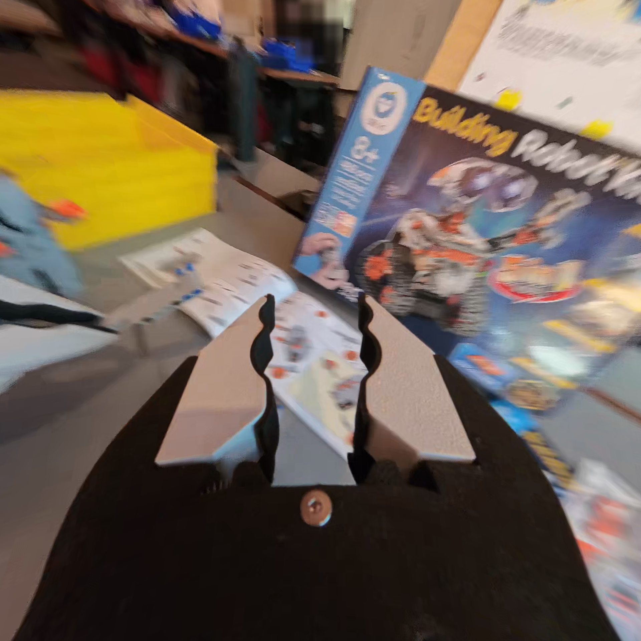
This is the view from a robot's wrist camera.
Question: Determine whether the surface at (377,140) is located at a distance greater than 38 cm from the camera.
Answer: nope

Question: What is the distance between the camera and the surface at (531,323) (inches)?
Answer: 9.7

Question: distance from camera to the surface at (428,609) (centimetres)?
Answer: 3.9

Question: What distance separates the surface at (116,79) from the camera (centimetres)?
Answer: 272.6

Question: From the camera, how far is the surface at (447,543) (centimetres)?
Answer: 4.6

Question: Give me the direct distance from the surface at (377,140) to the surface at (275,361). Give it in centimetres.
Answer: 25.1

